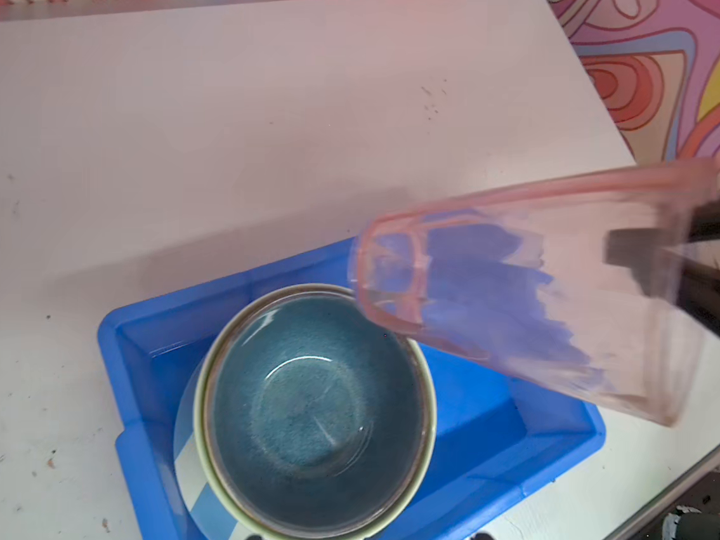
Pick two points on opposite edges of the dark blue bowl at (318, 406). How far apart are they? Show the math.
Real size ≈ 15.0 cm
Edge pixels: (214, 342), (410, 501)
Size in the image = √((410 - 214)² + (501 - 342)²) = 252 px
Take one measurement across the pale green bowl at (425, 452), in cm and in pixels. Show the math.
Real size ≈ 15.1 cm
Edge pixels: (214, 343), (410, 501)
Size in the image = √((410 - 214)² + (501 - 343)²) = 252 px
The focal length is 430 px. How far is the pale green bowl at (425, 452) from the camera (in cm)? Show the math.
Distance from the camera = focal length · real size / size in the image = 430 · 15.1 / 252 = 25.8 cm
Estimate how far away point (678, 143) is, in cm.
65.1
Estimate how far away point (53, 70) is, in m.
0.429
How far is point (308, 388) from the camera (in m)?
0.321
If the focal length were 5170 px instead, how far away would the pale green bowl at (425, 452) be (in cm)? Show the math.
Distance from the camera = focal length · real size / size in the image = 5170 · 15.1 / 252 = 309.8 cm
